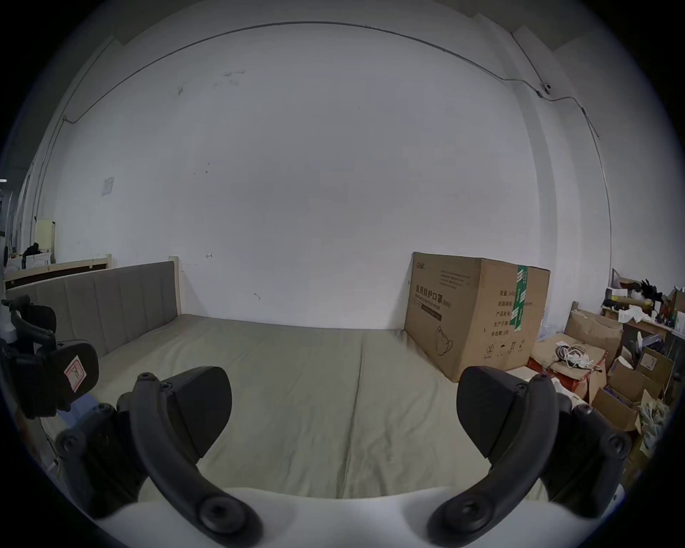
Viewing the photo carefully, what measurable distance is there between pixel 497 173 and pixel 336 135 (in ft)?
3.93

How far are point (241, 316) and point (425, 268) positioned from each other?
1111 millimetres

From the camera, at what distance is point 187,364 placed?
0.58 metres

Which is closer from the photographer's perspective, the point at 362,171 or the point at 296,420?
the point at 296,420

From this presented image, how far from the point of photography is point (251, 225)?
3.528ft

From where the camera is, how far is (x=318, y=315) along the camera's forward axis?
117.8 centimetres

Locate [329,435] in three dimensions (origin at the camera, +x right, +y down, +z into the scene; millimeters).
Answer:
(-34, 412, 414)

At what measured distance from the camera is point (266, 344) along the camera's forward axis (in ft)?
2.91

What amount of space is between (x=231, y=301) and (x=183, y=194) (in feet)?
2.60

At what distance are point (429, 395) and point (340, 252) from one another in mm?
844

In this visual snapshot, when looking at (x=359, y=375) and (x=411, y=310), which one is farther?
(x=411, y=310)

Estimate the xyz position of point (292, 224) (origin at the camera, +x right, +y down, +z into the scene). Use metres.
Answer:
(-0.280, -0.279, 1.099)

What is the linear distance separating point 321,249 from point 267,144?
0.74 m

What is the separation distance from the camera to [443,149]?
1076 millimetres

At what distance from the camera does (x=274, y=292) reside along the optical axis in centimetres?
113.8

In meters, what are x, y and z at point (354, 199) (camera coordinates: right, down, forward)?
(0.071, -0.431, 1.109)

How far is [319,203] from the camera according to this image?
1.10m

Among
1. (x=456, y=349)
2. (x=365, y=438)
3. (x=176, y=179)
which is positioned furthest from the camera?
(x=176, y=179)

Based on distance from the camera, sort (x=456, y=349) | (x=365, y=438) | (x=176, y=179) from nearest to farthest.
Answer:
(x=365, y=438)
(x=456, y=349)
(x=176, y=179)

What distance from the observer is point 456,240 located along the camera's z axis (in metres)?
1.16

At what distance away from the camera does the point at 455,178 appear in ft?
3.63

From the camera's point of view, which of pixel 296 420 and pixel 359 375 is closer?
pixel 296 420

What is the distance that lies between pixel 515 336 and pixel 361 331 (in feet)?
2.70
